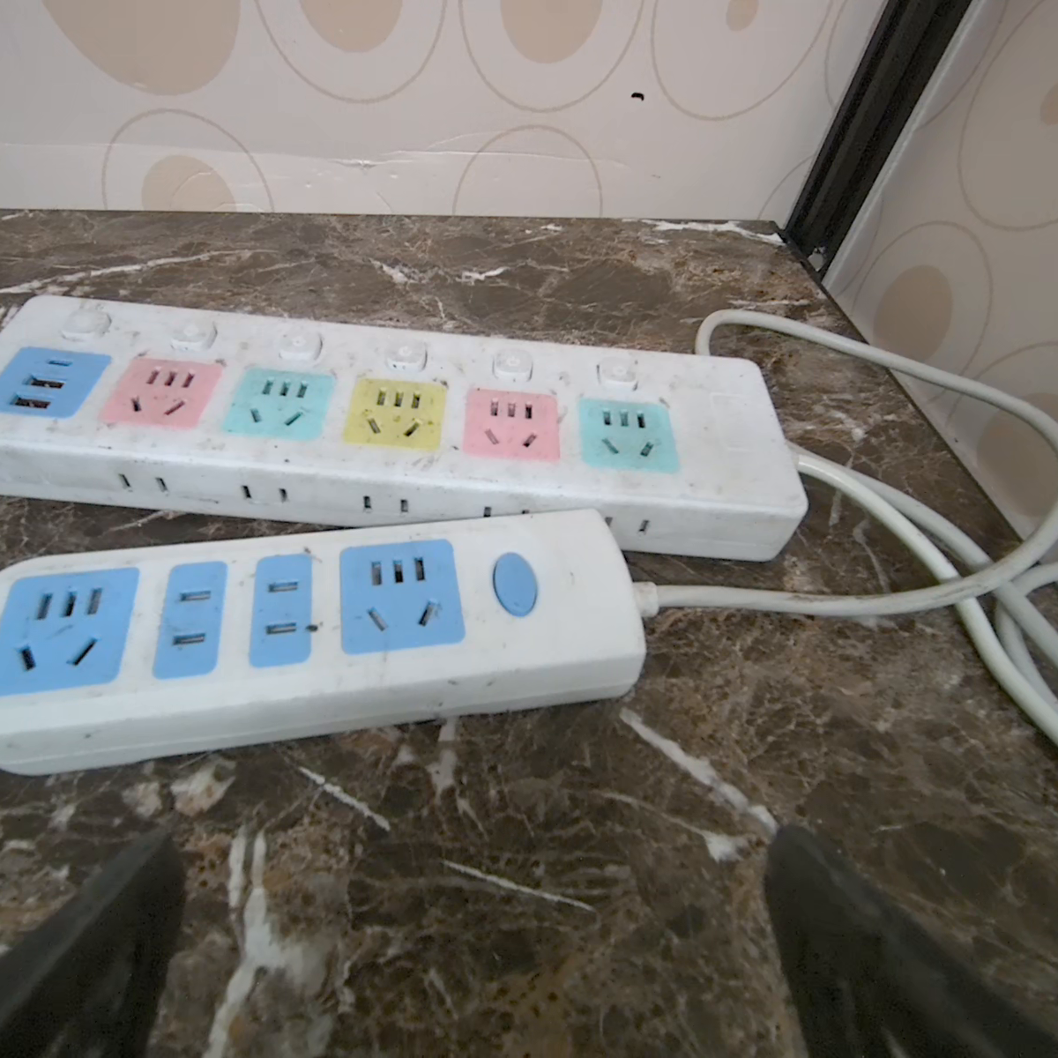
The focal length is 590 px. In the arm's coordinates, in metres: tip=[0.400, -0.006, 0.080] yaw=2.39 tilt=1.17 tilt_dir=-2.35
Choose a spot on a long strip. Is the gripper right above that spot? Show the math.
Long strip: pixel (362, 429)
Where the gripper would land: (454, 934)
Error right in the picture ≈ -0.036 m
Error up in the picture ≈ 0.141 m
Picture right, in the arm's axes = (cos(yaw), sin(yaw)) = (cos(2.39), sin(2.39)) = (-0.731, 0.683)
Picture up, in the arm's axes = (-sin(yaw), cos(yaw)) = (-0.683, -0.731)
Move = error right · picture right + error up · picture up = -0.036 · (-0.731, 0.683) + 0.141 · (-0.683, -0.731) = (-0.070, -0.128) m
Target = tip + move = (0.400, -0.006) + (-0.070, -0.128) = (0.330, -0.134) m
Distance to move = √((-0.070)² + (-0.128)²) = 0.146 m
Lined up (within 0.02 m)? 0.146 ≥ 0.02, so no
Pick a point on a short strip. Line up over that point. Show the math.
Short strip: pixel (290, 633)
Where the gripper would land: (454, 934)
Error right in the picture ≈ -0.047 m
Error up in the picture ≈ 0.062 m
Picture right, in the arm's axes = (cos(yaw), sin(yaw)) = (cos(2.39), sin(2.39)) = (-0.731, 0.683)
Picture up, in the arm's axes = (-sin(yaw), cos(yaw)) = (-0.683, -0.731)
Move = error right · picture right + error up · picture up = -0.047 · (-0.731, 0.683) + 0.062 · (-0.683, -0.731) = (-0.008, -0.077) m
Target = tip + move = (0.400, -0.006) + (-0.008, -0.077) = (0.392, -0.083) m
Distance to move = √((-0.008)² + (-0.077)²) = 0.077 m
Lined up already (within 0.02 m)? 0.077 ≥ 0.02, so no
